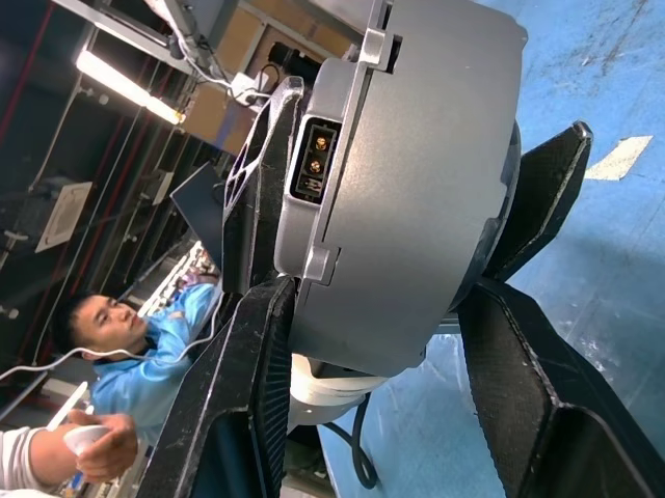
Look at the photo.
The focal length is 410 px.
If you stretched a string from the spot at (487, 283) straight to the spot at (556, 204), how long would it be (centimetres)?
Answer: 2.6 centimetres
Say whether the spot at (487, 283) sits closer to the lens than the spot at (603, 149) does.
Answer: yes
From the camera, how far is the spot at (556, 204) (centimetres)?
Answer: 9.3 centimetres
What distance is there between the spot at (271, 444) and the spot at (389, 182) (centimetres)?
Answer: 4.9 centimetres
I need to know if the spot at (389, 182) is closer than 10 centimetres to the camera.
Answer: yes
